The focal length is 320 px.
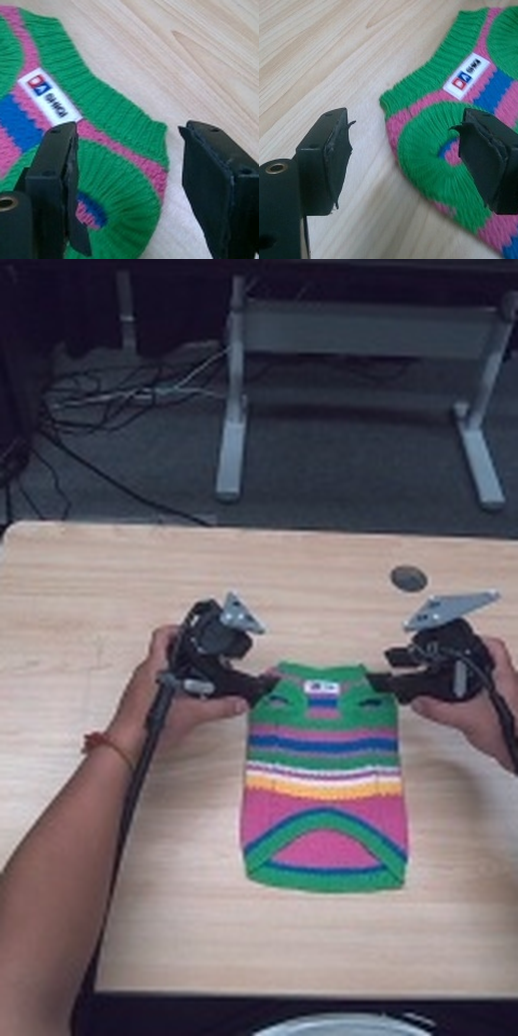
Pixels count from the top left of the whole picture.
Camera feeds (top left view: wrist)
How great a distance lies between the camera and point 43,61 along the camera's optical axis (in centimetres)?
17.4

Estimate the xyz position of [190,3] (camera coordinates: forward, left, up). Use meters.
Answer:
(0.215, -0.040, 0.083)

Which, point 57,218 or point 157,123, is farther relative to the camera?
point 157,123

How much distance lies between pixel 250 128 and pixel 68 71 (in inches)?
4.02

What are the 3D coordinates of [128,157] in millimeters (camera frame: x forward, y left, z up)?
(150, 1, -13)

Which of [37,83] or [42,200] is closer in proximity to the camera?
[42,200]

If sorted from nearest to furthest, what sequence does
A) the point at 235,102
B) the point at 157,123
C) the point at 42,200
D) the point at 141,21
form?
the point at 42,200 < the point at 157,123 < the point at 235,102 < the point at 141,21

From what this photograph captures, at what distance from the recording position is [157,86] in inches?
7.16

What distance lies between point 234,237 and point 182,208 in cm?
7.9

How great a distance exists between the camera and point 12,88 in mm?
165

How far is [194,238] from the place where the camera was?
0.15m

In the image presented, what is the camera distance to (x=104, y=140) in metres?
0.15

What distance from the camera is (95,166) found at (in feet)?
0.48

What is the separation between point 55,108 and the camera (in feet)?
0.53

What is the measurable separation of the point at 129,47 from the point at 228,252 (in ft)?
0.47

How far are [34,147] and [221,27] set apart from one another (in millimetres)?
139

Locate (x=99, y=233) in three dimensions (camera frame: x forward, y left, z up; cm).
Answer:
(13.5, 1.3, -4.4)

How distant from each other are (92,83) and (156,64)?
0.137 feet

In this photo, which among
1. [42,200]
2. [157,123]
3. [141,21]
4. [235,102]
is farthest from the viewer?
[141,21]

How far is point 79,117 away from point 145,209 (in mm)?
55

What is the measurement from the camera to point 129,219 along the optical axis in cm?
13.6

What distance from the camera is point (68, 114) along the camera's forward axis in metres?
0.16

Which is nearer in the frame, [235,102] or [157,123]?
[157,123]
